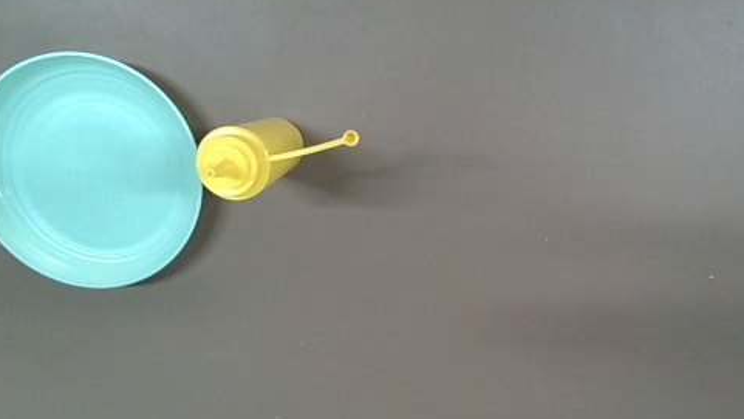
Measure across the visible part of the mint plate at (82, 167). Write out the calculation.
Actual size ≈ 20.0 cm
Edges: (83, 53), (83, 286)
Size in the image = 286 - 53 = 233 px
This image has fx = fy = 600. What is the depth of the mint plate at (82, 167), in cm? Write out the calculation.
Distance = focal length · actual size / size in the image = 600 · 20.0 / 233 = 51.5 cm
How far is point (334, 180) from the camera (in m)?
0.522
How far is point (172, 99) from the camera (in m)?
0.508
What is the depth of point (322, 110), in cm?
50.8
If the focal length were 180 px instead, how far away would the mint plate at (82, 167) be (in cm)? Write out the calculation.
Distance = focal length · actual size / size in the image = 180 · 20.0 / 233 = 15.5 cm
